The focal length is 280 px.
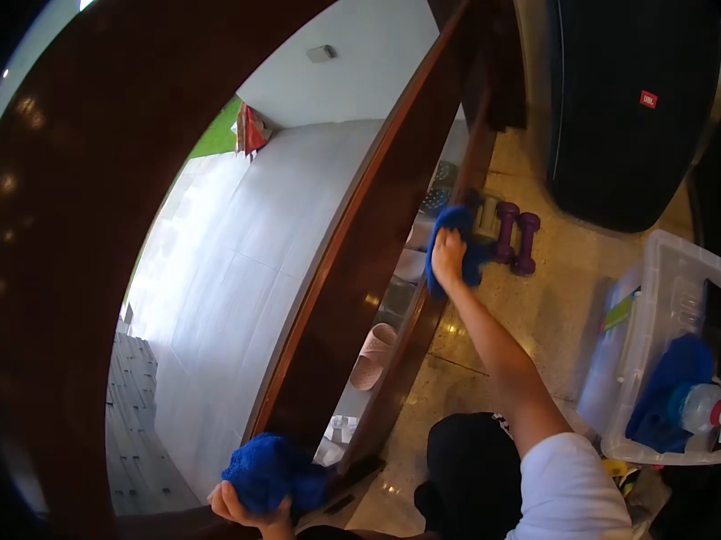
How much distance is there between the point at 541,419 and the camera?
22.8cm

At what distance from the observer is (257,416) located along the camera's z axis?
0.261 meters

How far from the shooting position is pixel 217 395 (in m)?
1.170

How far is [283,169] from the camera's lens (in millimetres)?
1444

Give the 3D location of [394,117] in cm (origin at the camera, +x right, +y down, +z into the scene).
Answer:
(4.2, -20.1, 32.2)

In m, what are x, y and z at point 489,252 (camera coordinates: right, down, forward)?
(0.336, -0.046, 0.666)

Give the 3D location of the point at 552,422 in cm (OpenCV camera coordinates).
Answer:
(21.5, 17.7, 22.2)

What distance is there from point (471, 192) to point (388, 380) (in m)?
0.516

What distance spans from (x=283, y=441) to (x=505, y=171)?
0.887m

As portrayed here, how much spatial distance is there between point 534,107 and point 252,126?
5.494ft

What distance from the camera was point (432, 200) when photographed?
35.98 inches

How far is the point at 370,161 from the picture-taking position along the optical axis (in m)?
0.308

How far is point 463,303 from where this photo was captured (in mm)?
426

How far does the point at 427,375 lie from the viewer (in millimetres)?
676

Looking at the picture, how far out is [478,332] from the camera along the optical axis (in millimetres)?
393

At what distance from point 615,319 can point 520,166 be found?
1.849ft

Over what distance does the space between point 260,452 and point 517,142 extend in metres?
1.044
